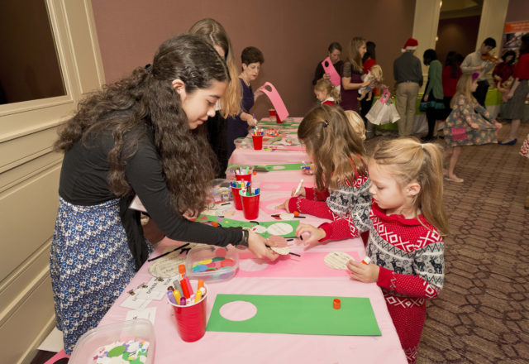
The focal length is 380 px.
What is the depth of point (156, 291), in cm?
94.4
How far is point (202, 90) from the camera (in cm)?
91.7
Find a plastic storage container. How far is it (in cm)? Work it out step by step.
Pixel: (212, 263)
Edge pixels: (185, 265), (238, 261)
Span in pixels = sqrt((238 - 185)^2 + (265 - 261)^2) = 53 px
Real span ≈ 14.2 cm
Depth = focal length * real span / span in pixels = 380 * 14.2 / 53 = 101.8 cm
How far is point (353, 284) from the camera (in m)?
0.95
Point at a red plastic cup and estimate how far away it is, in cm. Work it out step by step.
Pixel: (191, 318)
Edge pixels: (187, 342), (197, 281)
Span in pixels = sqrt((197 - 187)^2 + (342 - 281)^2) = 62 px
Real span ≈ 12.5 cm
Depth = focal length * real span / span in pixels = 380 * 12.5 / 62 = 76.6 cm
